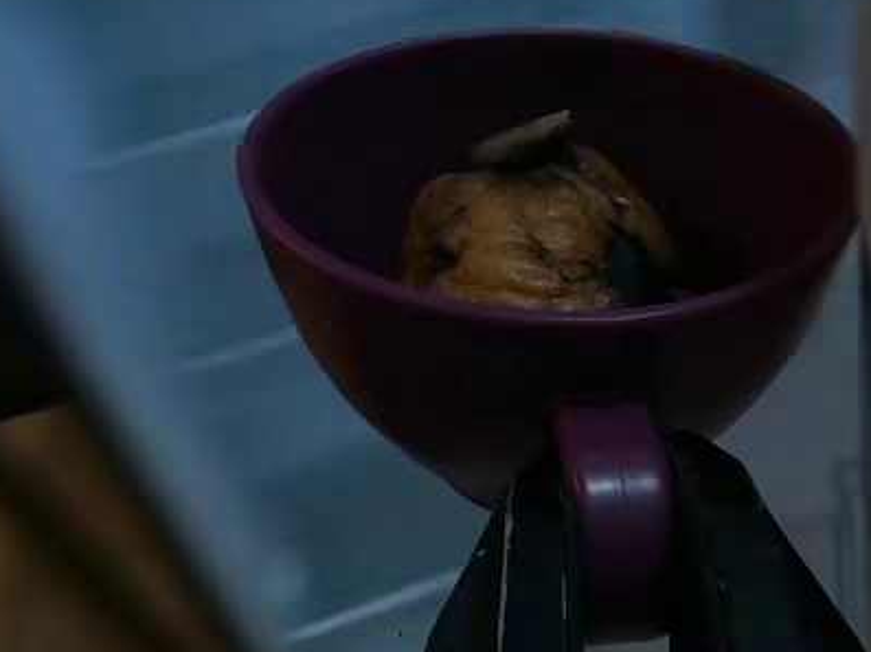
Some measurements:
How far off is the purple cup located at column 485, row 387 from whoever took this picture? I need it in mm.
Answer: It's about 107 millimeters away.
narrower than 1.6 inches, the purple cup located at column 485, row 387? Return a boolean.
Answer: False
